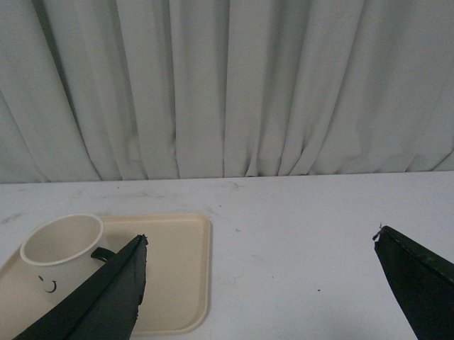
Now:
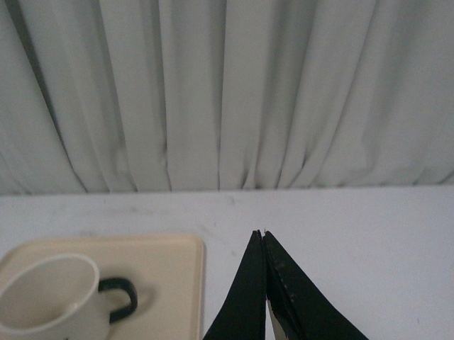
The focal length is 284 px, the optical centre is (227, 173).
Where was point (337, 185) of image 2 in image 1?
[334, 171]
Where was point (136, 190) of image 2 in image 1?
[147, 178]
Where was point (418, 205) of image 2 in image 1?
[410, 189]
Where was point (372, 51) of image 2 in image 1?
[361, 45]
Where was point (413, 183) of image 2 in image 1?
[405, 170]
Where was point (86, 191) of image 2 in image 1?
[101, 179]
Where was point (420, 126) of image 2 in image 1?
[409, 114]
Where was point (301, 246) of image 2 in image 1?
[299, 224]
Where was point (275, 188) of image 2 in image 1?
[276, 175]
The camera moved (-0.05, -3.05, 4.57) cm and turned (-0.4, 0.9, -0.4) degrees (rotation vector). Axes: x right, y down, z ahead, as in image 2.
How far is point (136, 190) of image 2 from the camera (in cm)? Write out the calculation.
In image 1: (147, 178)
Lens distortion: small
Without the rotation = (147, 178) rotated by (0.4, -0.9, 0.4) degrees = (142, 175)
Parallax in y = 175 - 190 = -15 px
Pixels from centre = 175 - 173 = 2 px
Depth = (focal length × move down - pixels from centre × move ahead) / parallax = (284 × (-3.05) - 2 × 4.57) / (-15) = (-866.2 - 9.14) / (-15) = -875.34 / (-15) = 58.4 cm
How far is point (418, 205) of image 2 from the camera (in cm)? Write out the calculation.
In image 1: (410, 189)
Lens distortion: small
Without the rotation = (410, 189) rotated by (0.4, -0.9, 0.4) degrees = (404, 188)
Parallax in y = 188 - 205 = -17 px
Pixels from centre = 188 - 173 = 15 px
Depth = (focal length × move down - pixels from centre × move ahead) / parallax = (284 × (-3.05) - 15 × 4.57) / (-17) = (-866.2 - 68.55) / (-17) = -934.75 / (-17) = 55.0 cm
